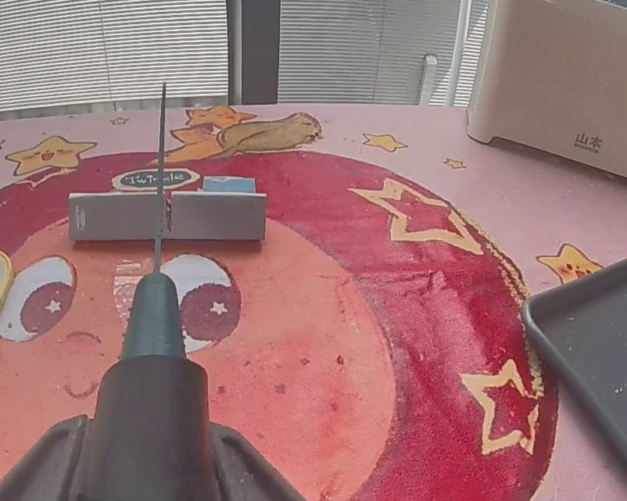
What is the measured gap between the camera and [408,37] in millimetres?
827

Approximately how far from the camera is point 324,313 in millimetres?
202

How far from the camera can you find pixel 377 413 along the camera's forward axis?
16.3 cm

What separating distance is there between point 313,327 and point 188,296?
6.2cm

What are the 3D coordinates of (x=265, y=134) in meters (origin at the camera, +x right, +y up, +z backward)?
(-0.040, 0.106, -0.369)

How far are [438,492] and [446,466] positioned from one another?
12 millimetres

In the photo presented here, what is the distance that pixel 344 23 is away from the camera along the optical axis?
0.779 meters

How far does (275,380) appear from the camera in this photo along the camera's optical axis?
0.166 meters

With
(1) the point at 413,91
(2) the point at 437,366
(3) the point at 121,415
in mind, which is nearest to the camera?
(3) the point at 121,415

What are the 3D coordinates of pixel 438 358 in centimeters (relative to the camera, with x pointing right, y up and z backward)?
(5.8, -4.8, -19.1)

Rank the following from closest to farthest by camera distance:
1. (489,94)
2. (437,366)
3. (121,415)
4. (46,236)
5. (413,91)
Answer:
(121,415)
(437,366)
(46,236)
(489,94)
(413,91)

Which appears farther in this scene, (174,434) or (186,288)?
(186,288)

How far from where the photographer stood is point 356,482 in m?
0.139

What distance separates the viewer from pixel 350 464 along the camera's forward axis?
14.4cm

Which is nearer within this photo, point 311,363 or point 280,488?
point 280,488

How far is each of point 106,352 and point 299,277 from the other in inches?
4.15

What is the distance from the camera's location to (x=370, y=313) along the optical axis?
0.207 metres

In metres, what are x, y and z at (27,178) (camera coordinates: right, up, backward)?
(-0.218, 0.056, -0.260)

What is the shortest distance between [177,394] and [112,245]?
174 millimetres

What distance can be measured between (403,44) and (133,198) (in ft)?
2.635

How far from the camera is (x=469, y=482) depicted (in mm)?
146

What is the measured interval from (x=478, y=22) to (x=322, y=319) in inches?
35.48

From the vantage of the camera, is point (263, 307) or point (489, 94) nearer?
point (263, 307)
